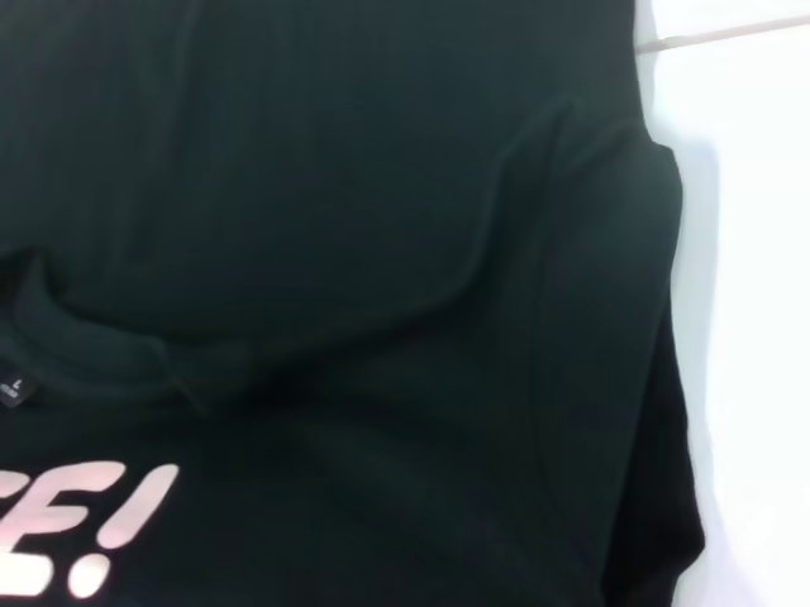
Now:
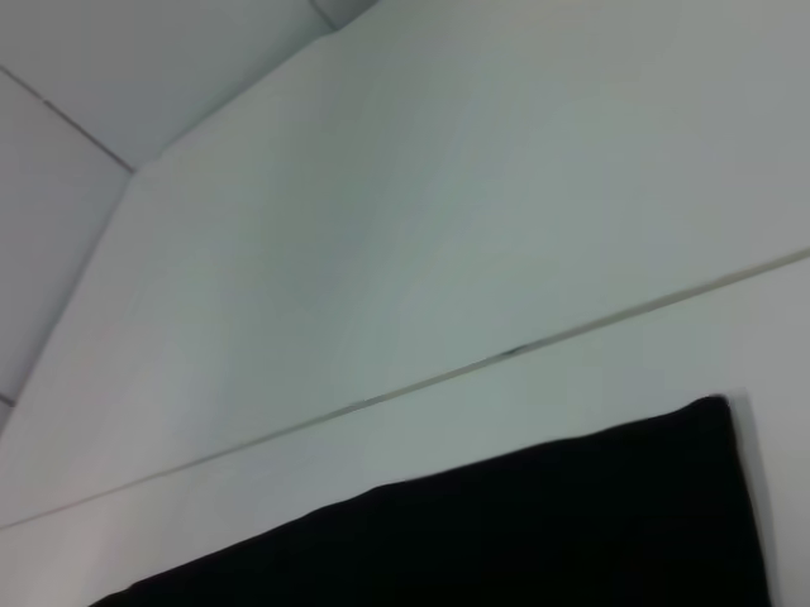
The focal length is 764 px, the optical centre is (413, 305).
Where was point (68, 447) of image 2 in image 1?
out of view
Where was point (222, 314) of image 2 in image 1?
out of view
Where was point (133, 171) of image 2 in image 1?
out of view
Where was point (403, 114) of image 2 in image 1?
out of view
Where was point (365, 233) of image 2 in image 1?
out of view
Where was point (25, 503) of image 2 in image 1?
out of view
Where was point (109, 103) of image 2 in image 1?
out of view
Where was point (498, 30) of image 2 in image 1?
out of view
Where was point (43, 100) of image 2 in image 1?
out of view
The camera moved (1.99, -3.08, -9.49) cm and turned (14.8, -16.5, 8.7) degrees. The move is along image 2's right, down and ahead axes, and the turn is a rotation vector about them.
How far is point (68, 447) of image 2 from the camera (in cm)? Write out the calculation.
In image 1: out of view, so can't triangulate
Estimated depth: about 76.9 cm
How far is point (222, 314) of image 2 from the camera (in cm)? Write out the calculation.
In image 1: out of view, so can't triangulate
Estimated depth: about 71.2 cm
